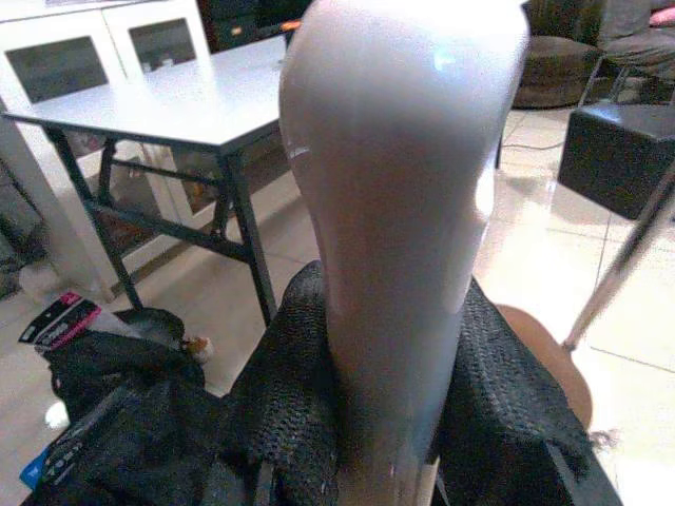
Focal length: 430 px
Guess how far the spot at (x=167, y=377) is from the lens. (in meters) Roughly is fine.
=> Depth: 0.86 m.
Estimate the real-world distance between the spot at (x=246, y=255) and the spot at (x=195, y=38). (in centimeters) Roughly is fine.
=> I'd say 113 cm.
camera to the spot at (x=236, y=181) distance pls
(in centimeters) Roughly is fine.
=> About 60 cm from the camera.
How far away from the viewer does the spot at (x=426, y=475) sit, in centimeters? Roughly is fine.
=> That's 8 cm.
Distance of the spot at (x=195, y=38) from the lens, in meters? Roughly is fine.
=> Somewhere near 1.47 m.
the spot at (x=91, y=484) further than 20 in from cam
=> yep
